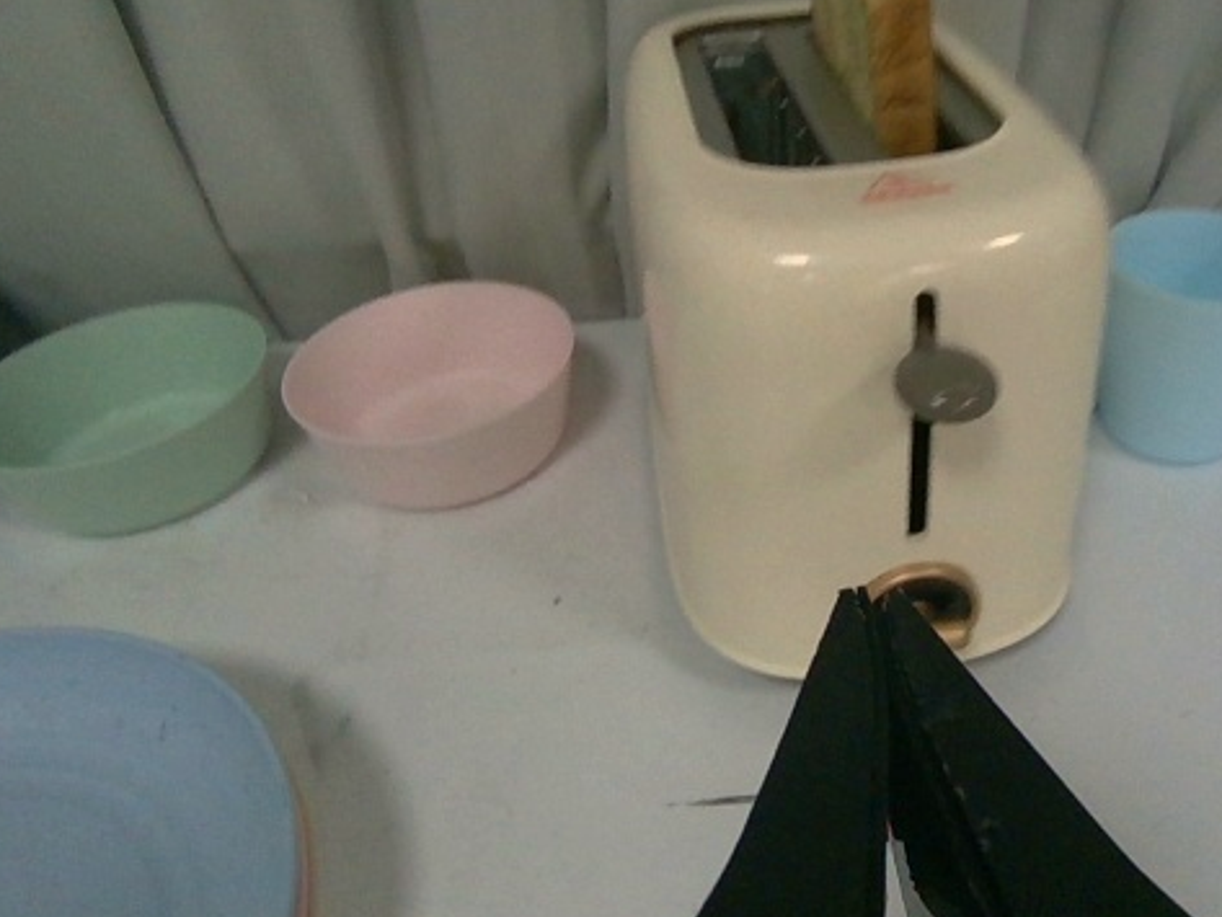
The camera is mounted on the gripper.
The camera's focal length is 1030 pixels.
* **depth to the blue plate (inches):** 11
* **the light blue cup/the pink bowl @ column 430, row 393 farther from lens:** pink bowl
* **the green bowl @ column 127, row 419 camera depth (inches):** 18
